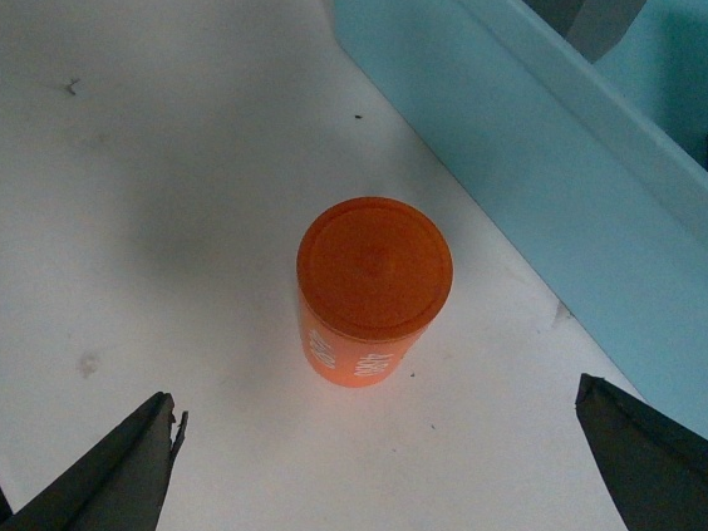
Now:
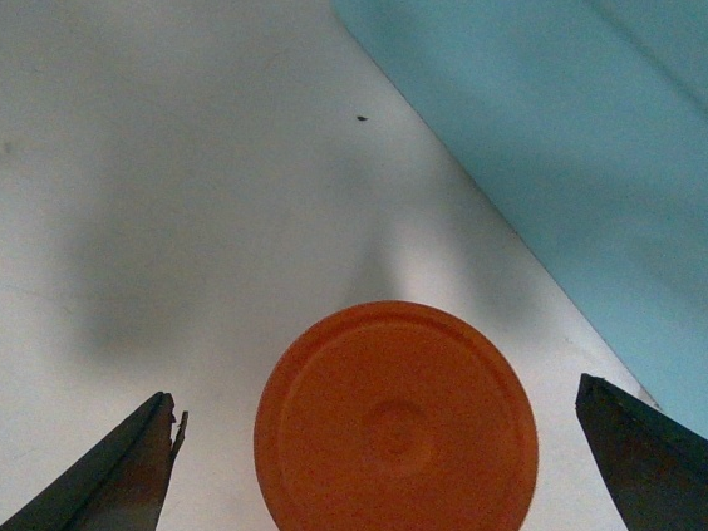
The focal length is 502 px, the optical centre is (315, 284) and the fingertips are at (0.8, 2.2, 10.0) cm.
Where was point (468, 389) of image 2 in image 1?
[415, 242]
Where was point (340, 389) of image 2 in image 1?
[343, 240]
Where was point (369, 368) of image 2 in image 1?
[360, 229]
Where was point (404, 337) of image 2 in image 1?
[382, 214]
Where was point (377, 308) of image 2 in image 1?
[366, 200]
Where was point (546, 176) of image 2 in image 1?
[480, 146]
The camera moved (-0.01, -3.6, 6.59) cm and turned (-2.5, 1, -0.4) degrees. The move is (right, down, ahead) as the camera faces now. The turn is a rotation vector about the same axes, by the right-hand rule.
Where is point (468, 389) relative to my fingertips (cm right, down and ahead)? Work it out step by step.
Match in image 1: (415, 242)
Lens distortion: small
With the camera's turn undone = (415, 242) rotated by (2.5, -1, 0.4) degrees = (407, 221)
Parallax in y = 221 - 389 = -168 px
Pixels from centre = 221 - 284 = -63 px
Depth = (focal length × move down - pixels from centre × move ahead) / parallax = (502 × (-3.6) - (-63) × 6.59) / (-168) = (-1807.2 - (-415.17)) / (-168) = -1392.03 / (-168) = 8.3 cm
Right of the camera = (x - centre x) × depth / focal length = (468 - 315) × 8.3 / 502 = 2.5 cm
Down from the camera = (y - centre y) × depth / focal length = (389 - 284) × 8.3 / 502 = 1.7 cm
From the fingertips = (right, down, depth) - fingertips = (2.5, 1.7, 8.3) - (0.8, 2.2, 10.0) = (1.7, -0.5, -1.7) cm
Between the fingers? maybe
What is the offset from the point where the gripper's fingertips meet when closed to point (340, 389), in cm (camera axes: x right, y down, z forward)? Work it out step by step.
Match in image 1: (343, 240)
Lens distortion: small
With the camera's turn undone = (343, 240) rotated by (2.5, -1, 0.4) degrees = (335, 218)
Parallax in y = 218 - 389 = -171 px
Pixels from centre = 218 - 284 = -66 px
Depth = (focal length × move down - pixels from centre × move ahead) / parallax = (502 × (-3.6) - (-66) × 6.59) / (-171) = (-1807.2 - (-434.94)) / (-171) = -1372.26 / (-171) = 8.0 cm
Right of the camera = (x - centre x) × depth / focal length = (340 - 315) × 8.0 / 502 = 0.4 cm
Down from the camera = (y - centre y) × depth / focal length = (389 - 284) × 8.0 / 502 = 1.7 cm
From the fingertips = (right, down, depth) - fingertips = (0.4, 1.7, 8.0) - (0.8, 2.2, 10.0) = (-0.4, -0.5, -2.0) cm
Between the fingers? maybe
